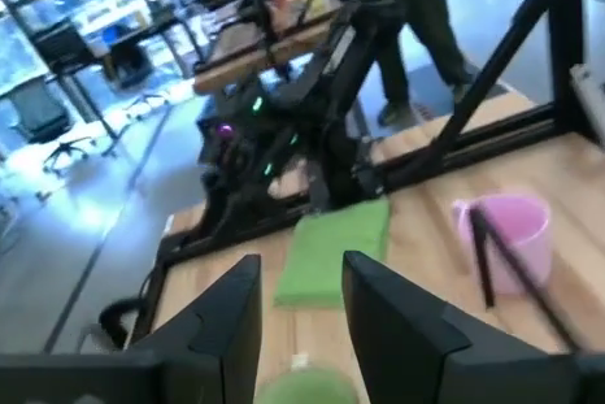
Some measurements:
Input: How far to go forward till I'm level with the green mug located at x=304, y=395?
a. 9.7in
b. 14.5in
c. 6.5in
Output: c
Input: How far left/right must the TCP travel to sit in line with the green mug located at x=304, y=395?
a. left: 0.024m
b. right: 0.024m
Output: b
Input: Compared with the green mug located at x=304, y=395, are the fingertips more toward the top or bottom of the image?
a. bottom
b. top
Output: b
